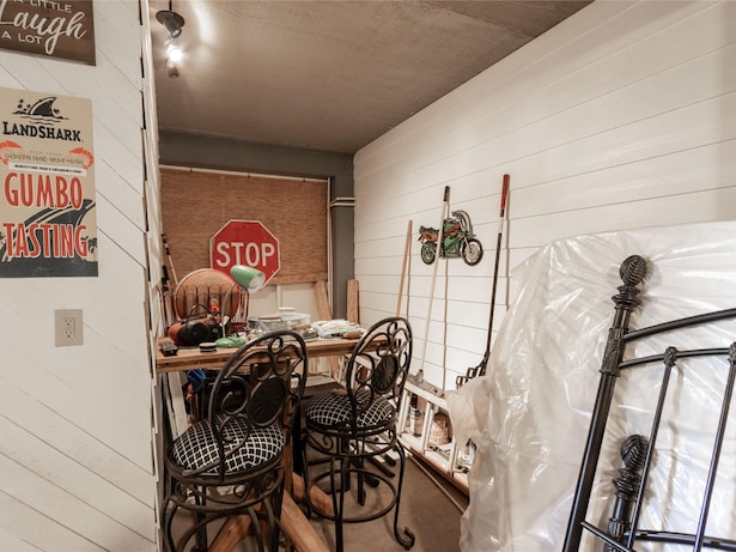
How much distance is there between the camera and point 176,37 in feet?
7.02

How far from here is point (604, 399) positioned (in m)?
1.13

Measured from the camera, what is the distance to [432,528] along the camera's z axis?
2097 mm

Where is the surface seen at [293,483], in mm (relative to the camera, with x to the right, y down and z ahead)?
(-431, 1208, 2293)

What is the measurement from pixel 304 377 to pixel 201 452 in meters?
0.45

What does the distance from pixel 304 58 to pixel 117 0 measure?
131cm

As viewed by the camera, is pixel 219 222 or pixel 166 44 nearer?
pixel 166 44

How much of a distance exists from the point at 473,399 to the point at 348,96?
244 centimetres

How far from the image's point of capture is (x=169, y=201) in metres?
4.01

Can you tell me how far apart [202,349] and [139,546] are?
74cm

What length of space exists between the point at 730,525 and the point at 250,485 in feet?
4.93

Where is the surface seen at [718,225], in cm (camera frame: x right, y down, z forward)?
(93, -13, 102)

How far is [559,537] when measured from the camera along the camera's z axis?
1227mm

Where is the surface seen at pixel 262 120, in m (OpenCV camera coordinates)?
(-0.94, -1.40, 3.54)

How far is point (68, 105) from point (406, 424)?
284cm

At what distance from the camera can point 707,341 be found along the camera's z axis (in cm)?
100

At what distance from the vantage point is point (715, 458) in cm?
90

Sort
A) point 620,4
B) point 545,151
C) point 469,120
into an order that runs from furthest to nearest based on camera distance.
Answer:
point 469,120 > point 545,151 > point 620,4

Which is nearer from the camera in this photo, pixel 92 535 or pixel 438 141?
pixel 92 535

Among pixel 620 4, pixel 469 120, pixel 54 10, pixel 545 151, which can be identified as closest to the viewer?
pixel 54 10

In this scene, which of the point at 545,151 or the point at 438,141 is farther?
the point at 438,141

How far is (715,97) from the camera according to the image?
149cm

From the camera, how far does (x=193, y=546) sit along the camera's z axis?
196cm
